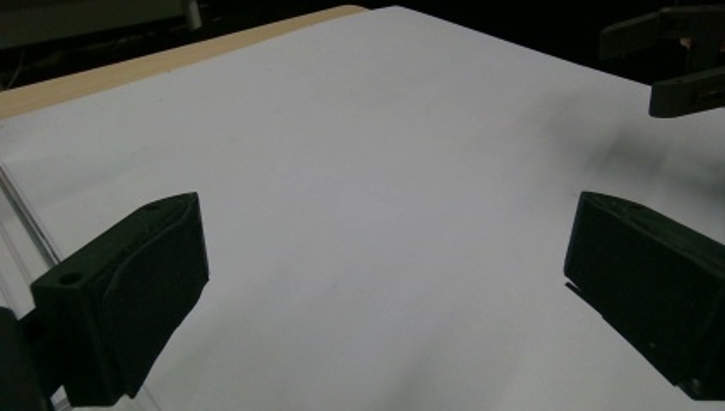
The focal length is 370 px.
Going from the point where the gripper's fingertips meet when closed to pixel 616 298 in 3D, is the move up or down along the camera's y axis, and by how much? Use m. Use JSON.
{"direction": "down", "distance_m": 0.018}

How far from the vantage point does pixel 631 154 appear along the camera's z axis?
33.9 cm

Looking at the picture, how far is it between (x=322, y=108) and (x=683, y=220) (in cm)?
30.5

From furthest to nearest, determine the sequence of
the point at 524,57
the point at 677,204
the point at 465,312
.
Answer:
the point at 524,57 > the point at 677,204 > the point at 465,312

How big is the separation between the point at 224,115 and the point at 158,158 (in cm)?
7.4

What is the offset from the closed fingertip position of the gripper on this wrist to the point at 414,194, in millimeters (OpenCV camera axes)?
(29, -10, 160)

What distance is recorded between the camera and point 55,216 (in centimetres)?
22.7

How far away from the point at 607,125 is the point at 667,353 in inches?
14.84

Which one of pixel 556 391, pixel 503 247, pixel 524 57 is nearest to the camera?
pixel 556 391

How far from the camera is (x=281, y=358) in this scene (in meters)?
0.177

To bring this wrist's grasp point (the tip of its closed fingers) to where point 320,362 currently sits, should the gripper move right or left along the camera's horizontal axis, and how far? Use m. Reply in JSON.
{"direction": "left", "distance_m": 0.030}

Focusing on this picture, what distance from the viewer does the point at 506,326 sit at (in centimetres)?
20.1

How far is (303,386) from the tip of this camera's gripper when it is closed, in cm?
10.5

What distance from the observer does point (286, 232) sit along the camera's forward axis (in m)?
0.235

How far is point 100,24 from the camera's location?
1.384m

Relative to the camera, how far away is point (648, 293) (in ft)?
0.237

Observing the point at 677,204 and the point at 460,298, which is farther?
the point at 677,204

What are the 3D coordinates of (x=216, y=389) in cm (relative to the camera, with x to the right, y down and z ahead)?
(-6.5, 8.2, 16.4)

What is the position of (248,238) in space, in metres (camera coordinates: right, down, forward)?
(-0.070, 0.020, 0.228)

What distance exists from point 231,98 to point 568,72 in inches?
16.06

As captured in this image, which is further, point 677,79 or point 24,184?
point 24,184

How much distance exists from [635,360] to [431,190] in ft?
0.506

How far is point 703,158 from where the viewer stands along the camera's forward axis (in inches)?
13.56

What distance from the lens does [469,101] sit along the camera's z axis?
1.260ft

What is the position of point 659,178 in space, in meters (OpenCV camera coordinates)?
(0.254, -0.023, 0.314)

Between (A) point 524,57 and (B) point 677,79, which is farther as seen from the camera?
(A) point 524,57

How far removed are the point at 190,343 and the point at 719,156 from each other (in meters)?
0.467
